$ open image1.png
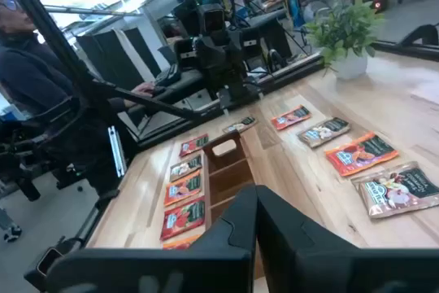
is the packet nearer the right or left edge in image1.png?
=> Right.
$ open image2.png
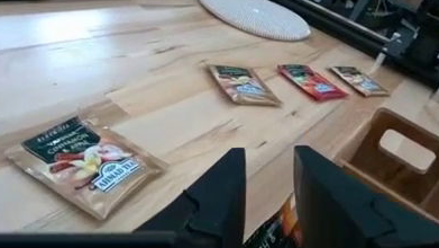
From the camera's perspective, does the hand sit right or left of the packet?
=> Left.
